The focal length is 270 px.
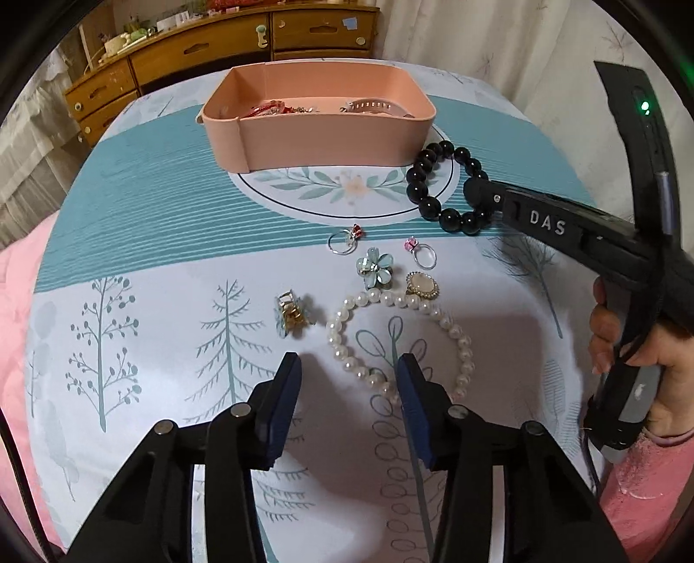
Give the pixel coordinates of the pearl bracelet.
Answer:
(403, 341)

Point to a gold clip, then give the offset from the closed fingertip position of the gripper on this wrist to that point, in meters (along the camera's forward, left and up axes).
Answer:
(292, 318), offset (-0.004, 0.025, 0.023)

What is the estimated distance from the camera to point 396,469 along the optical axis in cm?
11.0

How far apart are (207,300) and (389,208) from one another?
0.417 ft

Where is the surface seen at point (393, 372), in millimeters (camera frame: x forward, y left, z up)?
(129, -24, -39)

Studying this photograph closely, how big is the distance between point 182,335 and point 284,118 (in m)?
0.143

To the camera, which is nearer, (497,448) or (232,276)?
(497,448)

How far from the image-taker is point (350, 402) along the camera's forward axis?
0.400ft

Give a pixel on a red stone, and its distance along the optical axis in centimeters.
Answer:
[344,241], 15.7 centimeters

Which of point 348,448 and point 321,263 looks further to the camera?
point 321,263

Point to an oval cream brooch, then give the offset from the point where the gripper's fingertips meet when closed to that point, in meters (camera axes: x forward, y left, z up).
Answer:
[422, 285], offset (0.017, -0.044, 0.040)

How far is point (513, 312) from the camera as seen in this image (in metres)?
0.148

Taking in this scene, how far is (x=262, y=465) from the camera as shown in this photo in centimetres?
6.4

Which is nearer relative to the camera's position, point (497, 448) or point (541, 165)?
point (497, 448)

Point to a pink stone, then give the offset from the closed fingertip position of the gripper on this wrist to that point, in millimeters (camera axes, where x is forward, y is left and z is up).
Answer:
[420, 253], offset (27, -46, 59)

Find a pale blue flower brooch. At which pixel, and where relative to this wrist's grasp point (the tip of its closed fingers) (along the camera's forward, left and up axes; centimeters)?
[374,269], offset (1.7, -1.6, 4.9)

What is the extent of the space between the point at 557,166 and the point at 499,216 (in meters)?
0.202

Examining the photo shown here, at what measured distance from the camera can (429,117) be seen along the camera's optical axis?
151mm

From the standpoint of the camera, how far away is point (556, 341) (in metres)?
0.143

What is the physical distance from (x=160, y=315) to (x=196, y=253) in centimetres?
4.4

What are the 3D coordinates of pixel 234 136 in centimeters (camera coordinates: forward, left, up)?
(14.2, 7.3, 10.4)

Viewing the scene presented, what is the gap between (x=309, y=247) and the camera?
0.153 metres

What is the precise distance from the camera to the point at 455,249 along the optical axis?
0.531ft
